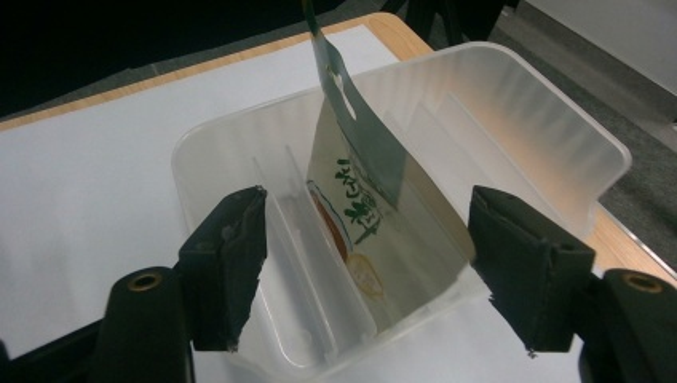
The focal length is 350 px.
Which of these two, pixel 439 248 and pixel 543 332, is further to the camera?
pixel 439 248

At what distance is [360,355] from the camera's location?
0.215 m

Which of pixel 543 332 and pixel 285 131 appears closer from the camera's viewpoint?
pixel 543 332

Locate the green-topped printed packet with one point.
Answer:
(352,184)

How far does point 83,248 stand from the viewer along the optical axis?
251 millimetres

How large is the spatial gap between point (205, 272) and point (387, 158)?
55 millimetres

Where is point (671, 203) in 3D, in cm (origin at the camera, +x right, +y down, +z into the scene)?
(99.0, 3.7, 102.5)

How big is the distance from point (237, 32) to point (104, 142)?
886 millimetres

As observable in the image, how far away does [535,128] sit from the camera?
23.9 cm

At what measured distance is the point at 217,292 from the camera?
6.9 centimetres

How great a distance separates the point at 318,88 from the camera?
0.212 metres

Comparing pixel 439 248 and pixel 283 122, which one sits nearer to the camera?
pixel 439 248

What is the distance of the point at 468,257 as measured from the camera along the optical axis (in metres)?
0.086

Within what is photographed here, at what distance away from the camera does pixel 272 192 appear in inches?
10.36

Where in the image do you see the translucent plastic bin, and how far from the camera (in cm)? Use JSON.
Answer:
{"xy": [551, 126], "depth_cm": 22.7}

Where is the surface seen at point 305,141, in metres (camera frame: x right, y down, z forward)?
(-0.022, -0.034, 0.238)

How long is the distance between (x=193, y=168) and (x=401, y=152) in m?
0.151

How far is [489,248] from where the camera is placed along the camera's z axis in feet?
0.278

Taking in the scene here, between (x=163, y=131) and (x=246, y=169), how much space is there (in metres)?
0.127
